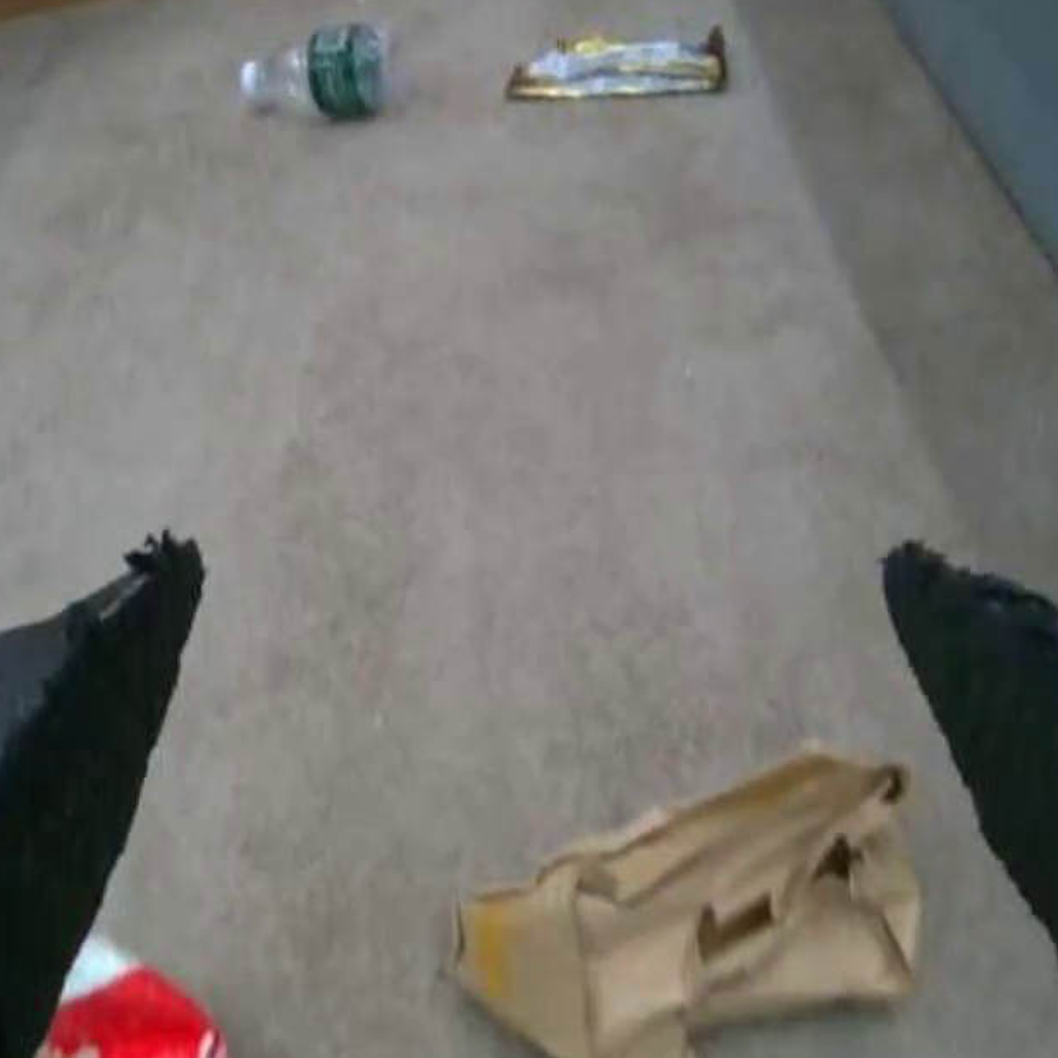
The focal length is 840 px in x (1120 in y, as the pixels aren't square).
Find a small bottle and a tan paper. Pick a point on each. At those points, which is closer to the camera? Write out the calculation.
Small bottle: pixel (329, 78), depth ≈ 79.3 cm
Tan paper: pixel (764, 900), depth ≈ 31.2 cm
Depths: 31.2 < 79.3
Answer: tan paper
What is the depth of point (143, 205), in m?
0.792
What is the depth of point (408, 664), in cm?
44.6
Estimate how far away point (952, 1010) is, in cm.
31.7
